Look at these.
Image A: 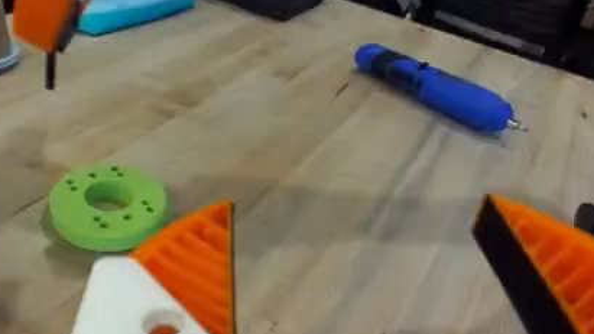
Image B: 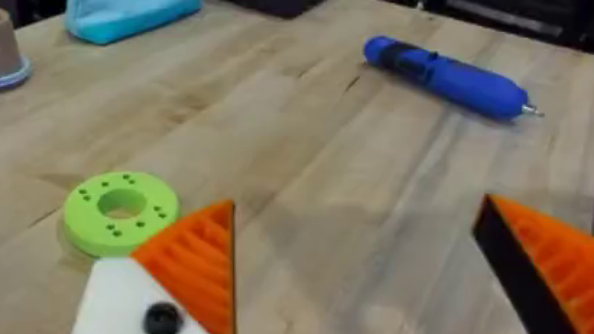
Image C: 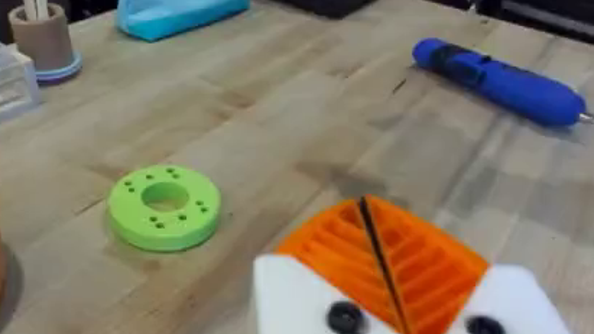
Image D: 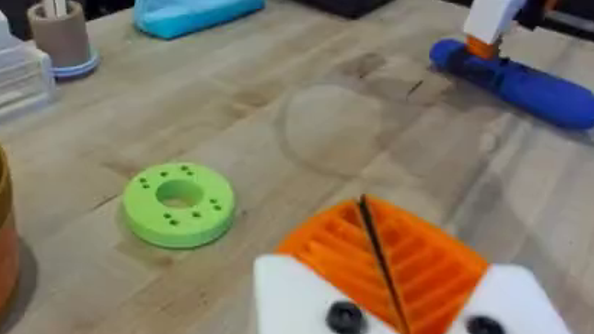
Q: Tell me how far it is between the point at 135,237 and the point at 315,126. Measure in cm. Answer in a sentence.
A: The segment joining the point at 135,237 and the point at 315,126 has a length of 24cm.
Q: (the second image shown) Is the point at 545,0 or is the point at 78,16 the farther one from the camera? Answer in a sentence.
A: Out of the point at 545,0 and the point at 78,16, the one further from the camera is the point at 545,0.
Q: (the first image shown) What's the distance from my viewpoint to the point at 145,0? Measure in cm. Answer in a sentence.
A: The camera is separated from the point at 145,0 by 70cm.
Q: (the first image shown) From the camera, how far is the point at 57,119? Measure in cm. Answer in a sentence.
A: Judging by eye, the point at 57,119 is 49cm from the camera.
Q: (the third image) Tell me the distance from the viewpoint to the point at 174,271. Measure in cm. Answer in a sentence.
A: The depth of the point at 174,271 is 37cm.
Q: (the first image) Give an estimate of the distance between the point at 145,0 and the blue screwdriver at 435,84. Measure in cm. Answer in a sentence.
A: The estimated distance from the blue screwdriver at 435,84 to the point at 145,0 is 39cm.
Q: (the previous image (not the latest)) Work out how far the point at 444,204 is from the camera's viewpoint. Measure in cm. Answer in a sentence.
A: Measured from the camera, the point at 444,204 is 48cm away.
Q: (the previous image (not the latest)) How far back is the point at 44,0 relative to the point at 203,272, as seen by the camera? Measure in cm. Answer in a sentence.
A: The camera's distance to the point at 44,0 is greater than its distance to the point at 203,272 by 18cm.
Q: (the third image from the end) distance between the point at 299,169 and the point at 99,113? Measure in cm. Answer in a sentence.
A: The segment joining the point at 299,169 and the point at 99,113 has a length of 22cm.
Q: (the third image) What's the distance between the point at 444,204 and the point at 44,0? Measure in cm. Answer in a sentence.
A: The straight-line distance between the point at 444,204 and the point at 44,0 is 46cm.
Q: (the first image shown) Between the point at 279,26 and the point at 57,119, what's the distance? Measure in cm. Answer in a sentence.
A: In the real scene, the point at 279,26 and the point at 57,119 are separated by 41cm, point to point.
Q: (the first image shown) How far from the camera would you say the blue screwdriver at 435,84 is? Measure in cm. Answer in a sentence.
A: Judging by eye, the blue screwdriver at 435,84 is 65cm from the camera.
